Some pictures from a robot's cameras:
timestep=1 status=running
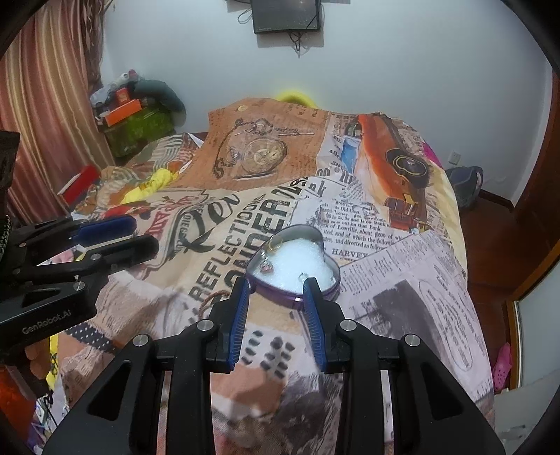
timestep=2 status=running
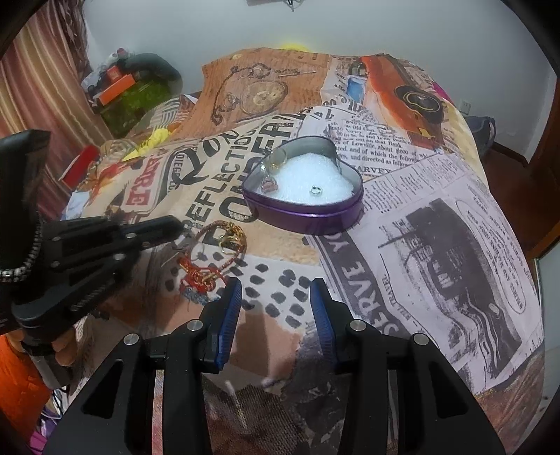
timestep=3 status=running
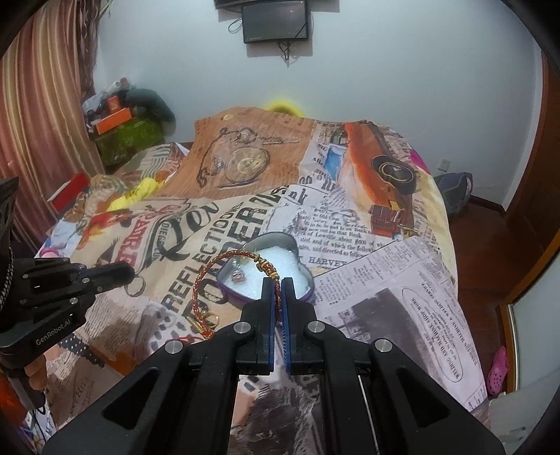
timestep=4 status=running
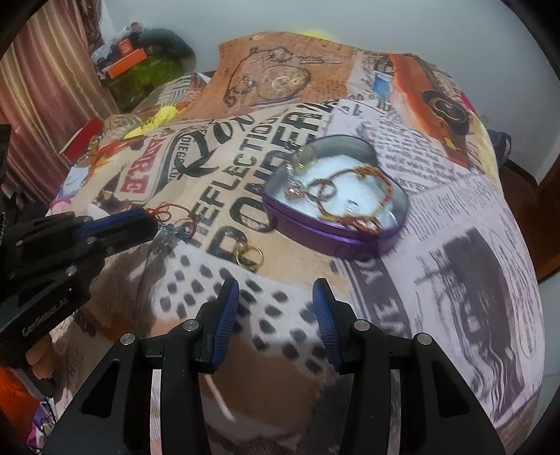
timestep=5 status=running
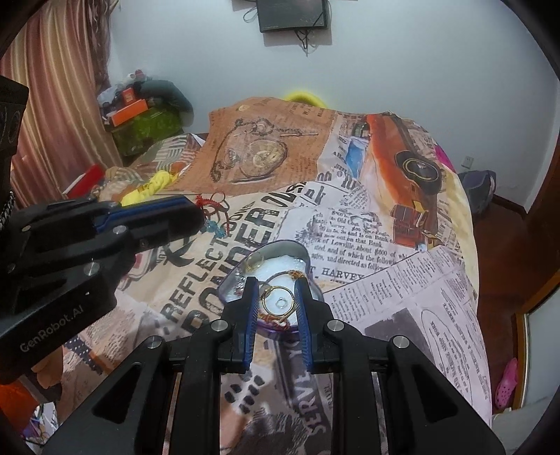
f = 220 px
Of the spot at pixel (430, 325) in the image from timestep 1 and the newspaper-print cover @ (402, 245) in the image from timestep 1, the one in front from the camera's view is the spot at pixel (430, 325) in the image from timestep 1.
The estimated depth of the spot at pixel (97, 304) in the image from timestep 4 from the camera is 12.0 cm.
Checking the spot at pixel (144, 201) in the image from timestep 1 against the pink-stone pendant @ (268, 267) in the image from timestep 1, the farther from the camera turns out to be the spot at pixel (144, 201) in the image from timestep 1.
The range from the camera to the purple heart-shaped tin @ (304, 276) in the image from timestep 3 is 22.5 cm.
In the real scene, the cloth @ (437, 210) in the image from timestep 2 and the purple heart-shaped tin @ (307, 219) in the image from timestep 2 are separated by 12.6 cm, point to point.
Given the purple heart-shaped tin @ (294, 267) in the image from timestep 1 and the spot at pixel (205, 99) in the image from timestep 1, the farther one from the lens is the spot at pixel (205, 99) in the image from timestep 1.
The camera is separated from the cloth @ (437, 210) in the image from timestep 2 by 15.7 cm.
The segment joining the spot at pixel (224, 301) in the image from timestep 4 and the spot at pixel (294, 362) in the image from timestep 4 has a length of 5.5 cm.
